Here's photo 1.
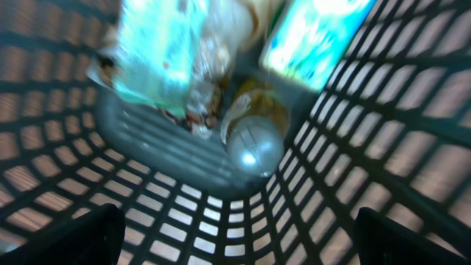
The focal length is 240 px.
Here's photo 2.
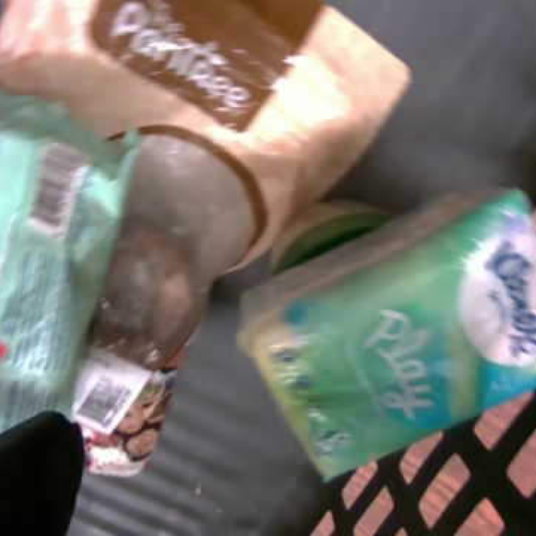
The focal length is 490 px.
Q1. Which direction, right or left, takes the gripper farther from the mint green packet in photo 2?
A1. Right.

